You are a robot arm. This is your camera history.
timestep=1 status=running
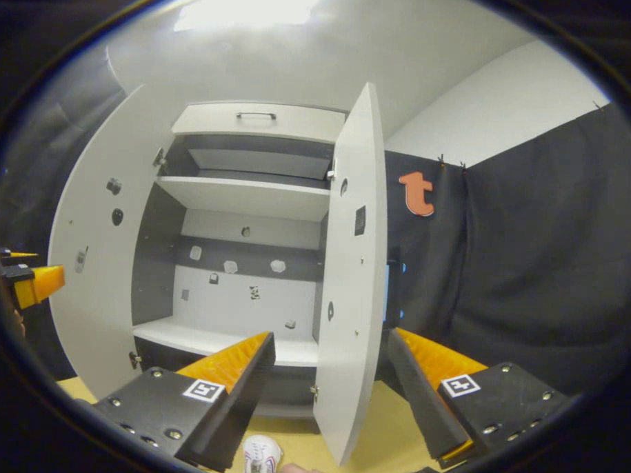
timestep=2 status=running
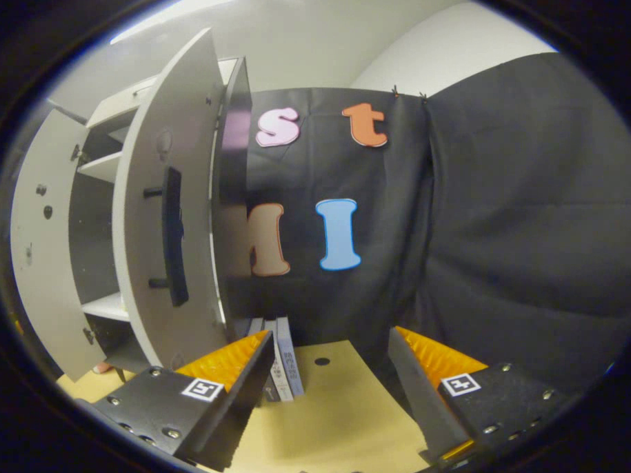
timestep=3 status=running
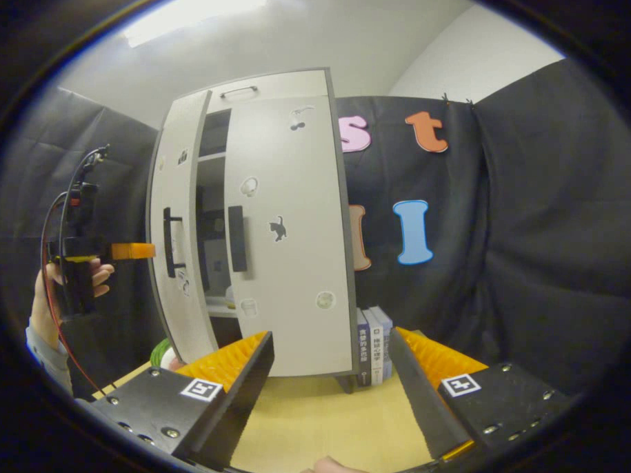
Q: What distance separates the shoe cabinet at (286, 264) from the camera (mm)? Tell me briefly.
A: Estimated at 500 millimeters.
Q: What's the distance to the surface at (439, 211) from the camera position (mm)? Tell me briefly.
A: Roughly 933 millimeters from the viewpoint.
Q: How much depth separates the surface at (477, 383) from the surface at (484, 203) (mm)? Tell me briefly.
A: by 831 millimeters
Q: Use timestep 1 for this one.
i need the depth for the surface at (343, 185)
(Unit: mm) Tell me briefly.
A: 422 millimeters.
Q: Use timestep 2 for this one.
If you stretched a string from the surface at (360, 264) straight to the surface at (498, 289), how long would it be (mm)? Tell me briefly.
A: Roughly 589 millimeters in a straight line.
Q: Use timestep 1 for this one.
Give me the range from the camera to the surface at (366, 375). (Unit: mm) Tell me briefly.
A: 199 millimeters or so.
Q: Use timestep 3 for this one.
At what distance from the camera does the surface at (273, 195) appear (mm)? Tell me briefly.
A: 505 millimeters from the camera.
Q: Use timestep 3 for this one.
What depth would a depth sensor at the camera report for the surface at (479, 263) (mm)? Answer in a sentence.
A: It's roughly 914 millimeters from the lens.
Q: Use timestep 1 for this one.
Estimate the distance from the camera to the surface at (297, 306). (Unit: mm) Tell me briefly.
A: 750 millimeters, roughly.
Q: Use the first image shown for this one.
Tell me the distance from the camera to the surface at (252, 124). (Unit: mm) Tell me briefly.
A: 576 millimeters, roughly.
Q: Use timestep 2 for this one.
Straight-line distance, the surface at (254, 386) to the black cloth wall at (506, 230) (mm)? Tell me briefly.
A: About 824 millimeters, straight-line.
